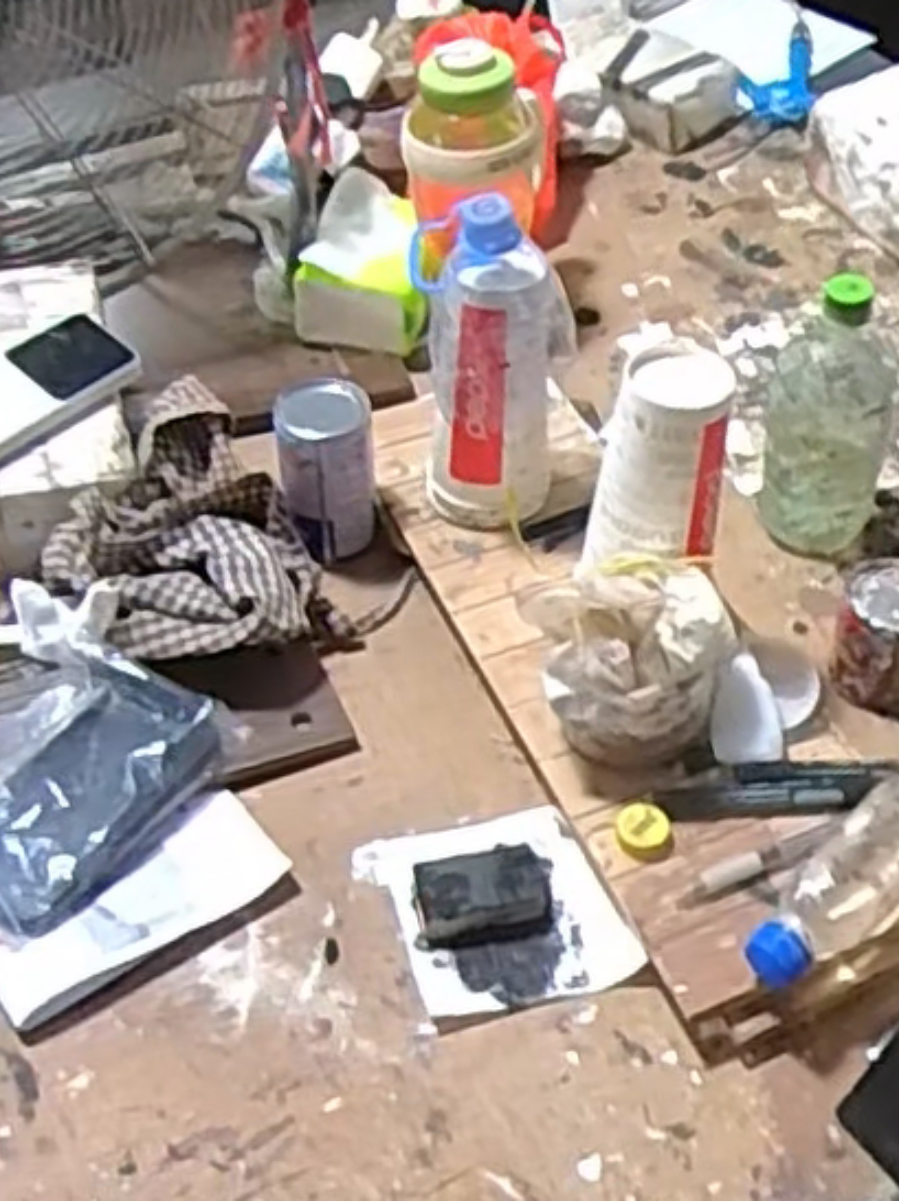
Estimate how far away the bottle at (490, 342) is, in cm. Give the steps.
Endpoints: (494, 193), (500, 527)
Actual size ≈ 22.1 cm
Size in the image = sqrt((500 - 494)^2 + (527 - 193)^2) = 334 px
Focal length ≈ 1330 px
Distance = focal length * actual size / size in the image = 1330 * 22.1 / 334 = 88.0 cm
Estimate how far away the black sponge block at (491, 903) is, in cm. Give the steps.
Endpoints: (412, 897), (553, 897)
Actual size ≈ 8.0 cm
Size in the image = 553 - 412 = 141 px
Distance = focal length * actual size / size in the image = 1330 * 8.0 / 141 = 75.5 cm
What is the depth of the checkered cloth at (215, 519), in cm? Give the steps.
Endpoints: (178, 378), (351, 638)
Actual size ≈ 20.9 cm
Size in the image = sqrt((351 - 178)^2 + (638 - 378)^2) = 312 px
Distance = focal length * actual size / size in the image = 1330 * 20.9 / 312 = 89.1 cm
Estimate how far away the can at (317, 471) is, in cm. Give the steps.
Endpoints: (319, 380), (329, 564)
Actual size ≈ 12.8 cm
Size in the image = sqrt((329 - 319)^2 + (564 - 380)^2) = 184 px
Distance = focal length * actual size / size in the image = 1330 * 12.8 / 184 = 92.5 cm
